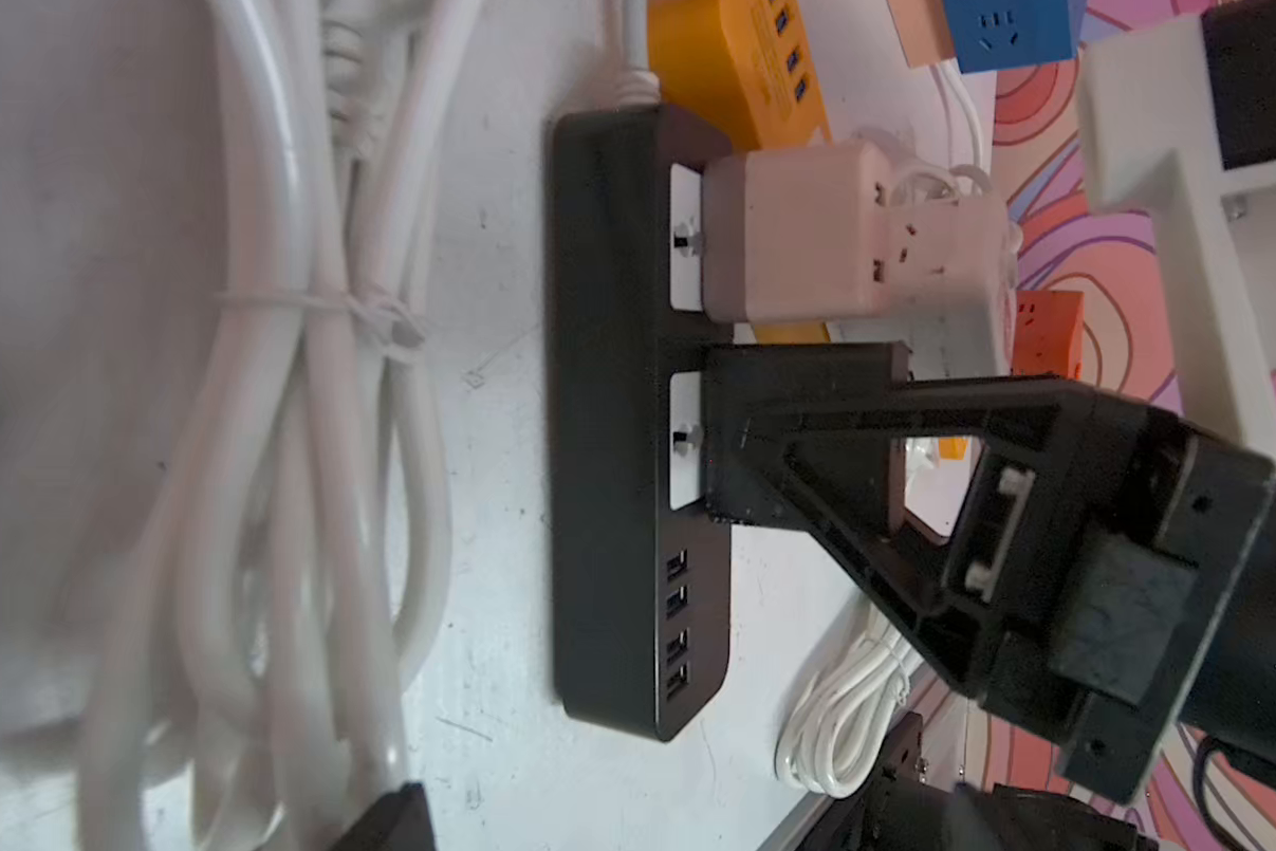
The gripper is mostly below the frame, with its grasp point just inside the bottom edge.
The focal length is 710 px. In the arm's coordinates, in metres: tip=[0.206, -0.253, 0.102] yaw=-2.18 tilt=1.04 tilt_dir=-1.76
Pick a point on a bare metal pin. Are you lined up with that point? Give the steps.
Bare metal pin: at (686, 438)
Going straight down, the gripper lands at: (311, 672)
Error right in the image ≈ 0.088 m
Error up in the image ≈ 0.038 m
Image right, in the arm's axes = (cos(yaw), sin(yaw)) = (cos(-2.18), sin(-2.18)) = (-0.572, -0.820)
Image up, in the arm's axes = (-sin(yaw), cos(yaw)) = (0.820, -0.572)
Move = error right · image right + error up · image up = 0.088 · (-0.572, -0.820) + 0.038 · (0.820, -0.572) = (-0.019, -0.094) m
Goal = tip + move = (0.206, -0.253) + (-0.019, -0.094) = (0.187, -0.347) m
Distance to move = √((-0.019)² + (-0.094)²) = 0.096 m
Lined up (within 0.02 m)? 0.096 ≥ 0.02, so no
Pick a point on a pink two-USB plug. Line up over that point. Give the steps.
Pink two-USB plug: at (806, 238)
Going straight down, the gripper lands at: (311, 672)
Error right in the image ≈ 0.100 m
Error up in the image ≈ 0.088 m
Image right, in the arm's axes = (cos(yaw), sin(yaw)) = (cos(-2.18), sin(-2.18)) = (-0.572, -0.820)
Image up, in the arm's axes = (-sin(yaw), cos(yaw)) = (0.820, -0.572)
Move = error right · image right + error up · image up = 0.100 · (-0.572, -0.820) + 0.088 · (0.820, -0.572) = (0.015, -0.132) m
Goal = tip + move = (0.206, -0.253) + (0.015, -0.132) = (0.221, -0.385) m
Distance to move = √(0.015² + (-0.132)²) = 0.133 m
Already lined up (within 0.02 m)? 0.133 ≥ 0.02, so no
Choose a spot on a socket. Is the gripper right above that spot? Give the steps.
Socket: at (608, 468)
Going straight down, the gripper lands at: (311, 672)
Error right in the image ≈ 0.072 m
Error up in the image ≈ 0.031 m
Image right, in the arm's axes = (cos(yaw), sin(yaw)) = (cos(-2.18), sin(-2.18)) = (-0.572, -0.820)
Image up, in the arm's axes = (-sin(yaw), cos(yaw)) = (0.820, -0.572)
Move = error right · image right + error up · image up = 0.072 · (-0.572, -0.820) + 0.031 · (0.820, -0.572) = (-0.016, -0.077) m
Goal = tip + move = (0.206, -0.253) + (-0.016, -0.077) = (0.190, -0.330) m
Distance to move = √((-0.016)² + (-0.077)²) = 0.079 m
Lined up (within 0.02 m)? 0.079 ≥ 0.02, so no
